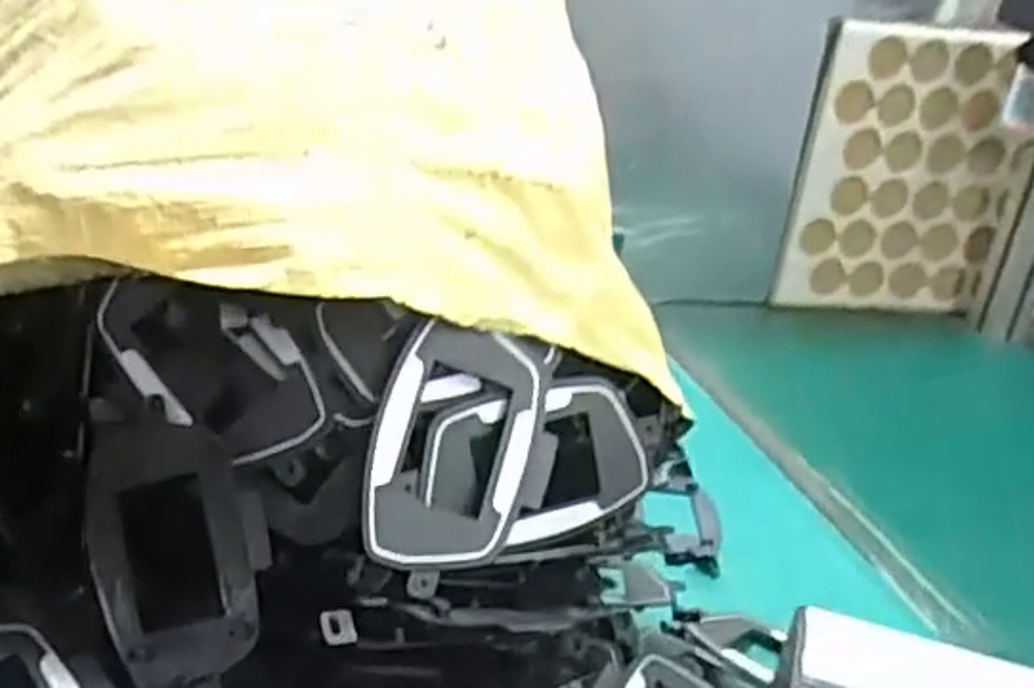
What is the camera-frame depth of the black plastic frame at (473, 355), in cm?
40.5
